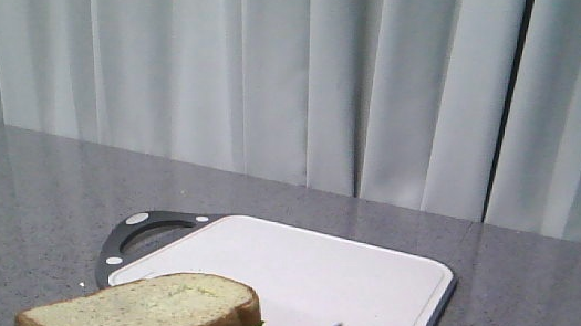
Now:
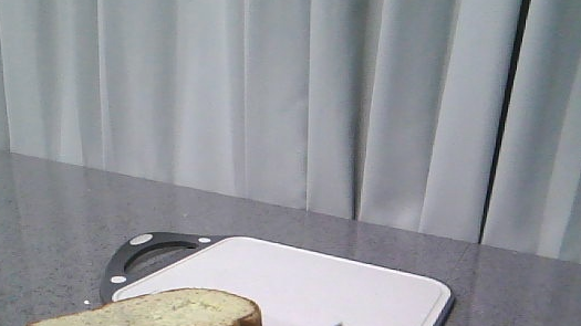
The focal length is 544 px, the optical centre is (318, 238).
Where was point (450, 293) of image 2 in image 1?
[452, 275]
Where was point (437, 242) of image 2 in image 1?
[439, 221]
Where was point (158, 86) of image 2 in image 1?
[154, 58]
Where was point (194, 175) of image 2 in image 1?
[191, 150]
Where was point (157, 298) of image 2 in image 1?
[153, 284]
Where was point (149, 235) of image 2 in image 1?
[146, 214]
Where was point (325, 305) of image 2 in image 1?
[325, 288]
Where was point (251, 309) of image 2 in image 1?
[249, 297]
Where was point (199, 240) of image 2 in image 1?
[197, 219]
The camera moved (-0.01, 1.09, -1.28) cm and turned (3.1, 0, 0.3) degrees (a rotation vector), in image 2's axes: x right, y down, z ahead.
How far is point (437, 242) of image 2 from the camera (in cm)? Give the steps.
In image 1: (439, 221)
Lens distortion: small
Without the rotation = (439, 221) rotated by (-3.1, 0, -0.3) degrees = (439, 250)
Parallax in y = 250 - 242 = 8 px, too small to triangulate
Estimated depth ≈ 78.6 cm
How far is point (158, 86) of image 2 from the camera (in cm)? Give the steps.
In image 1: (154, 58)
Lens distortion: small
Without the rotation = (154, 58) rotated by (-3.1, 0, -0.3) degrees = (156, 91)
Parallax in y = 91 - 86 = 5 px, too small to triangulate
Estimated depth ≈ 95.0 cm
